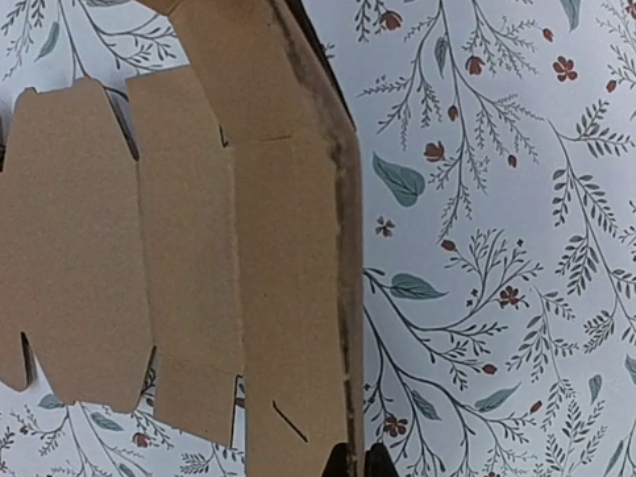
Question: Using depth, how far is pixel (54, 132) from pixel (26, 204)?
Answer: That's roughly 1.9 inches.

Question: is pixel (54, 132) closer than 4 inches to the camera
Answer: No

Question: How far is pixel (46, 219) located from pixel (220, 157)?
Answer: Best guess: 4.7 inches.

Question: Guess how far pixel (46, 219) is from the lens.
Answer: Roughly 9.2 inches.

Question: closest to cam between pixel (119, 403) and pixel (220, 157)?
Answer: Should be pixel (220, 157).

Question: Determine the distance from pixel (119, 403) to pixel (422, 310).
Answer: Approximately 7.7 inches.

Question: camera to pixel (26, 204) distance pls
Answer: Estimated at 9.2 inches.

